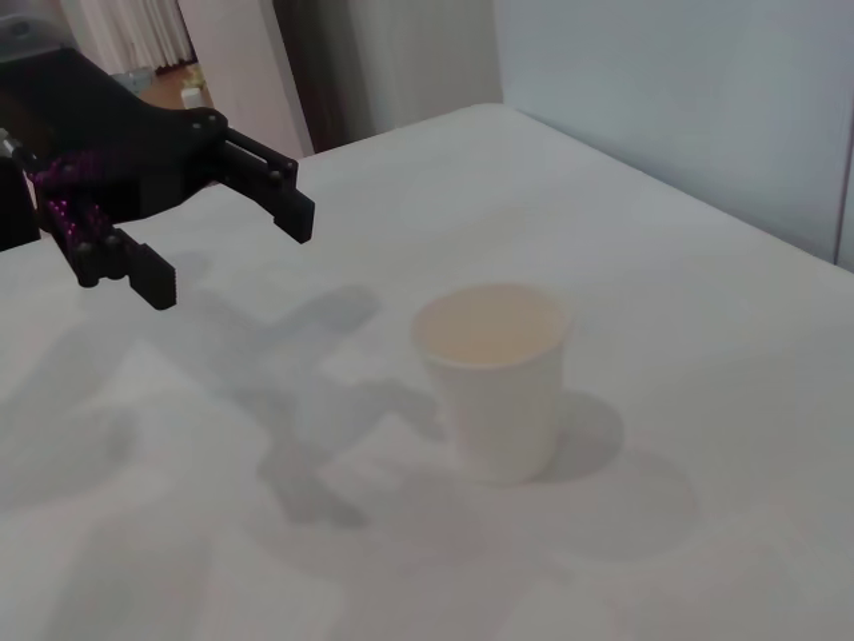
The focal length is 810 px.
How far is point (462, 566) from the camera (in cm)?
36.3
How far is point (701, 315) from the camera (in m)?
0.495
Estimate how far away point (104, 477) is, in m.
0.447
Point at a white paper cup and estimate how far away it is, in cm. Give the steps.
Position in the image: (490, 341)
Endpoints: (476, 288), (539, 472)
Apparent span = √((539 - 476)² + (472 - 288)²) = 194 px
Actual span ≈ 9.7 cm
Depth = focal length × actual span / apparent span = 810 × 9.7 / 194 = 40.5 cm
